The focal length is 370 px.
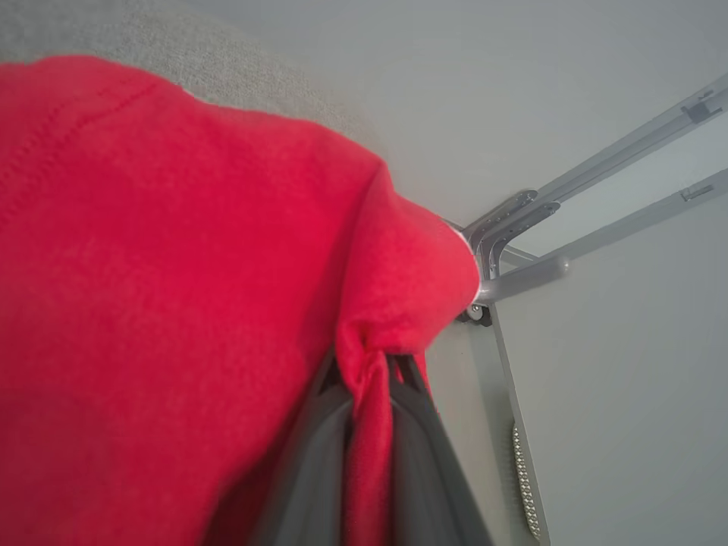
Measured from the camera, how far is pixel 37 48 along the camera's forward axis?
0.511 feet

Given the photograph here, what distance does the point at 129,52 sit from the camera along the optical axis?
0.599 ft

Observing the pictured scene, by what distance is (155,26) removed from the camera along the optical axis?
20.0 cm

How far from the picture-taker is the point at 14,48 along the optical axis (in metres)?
0.150

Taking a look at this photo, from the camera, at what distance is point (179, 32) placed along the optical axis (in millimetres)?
209

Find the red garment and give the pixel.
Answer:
(106, 287)

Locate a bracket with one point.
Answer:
(501,227)

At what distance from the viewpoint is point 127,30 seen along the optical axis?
0.188 metres

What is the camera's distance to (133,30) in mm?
190
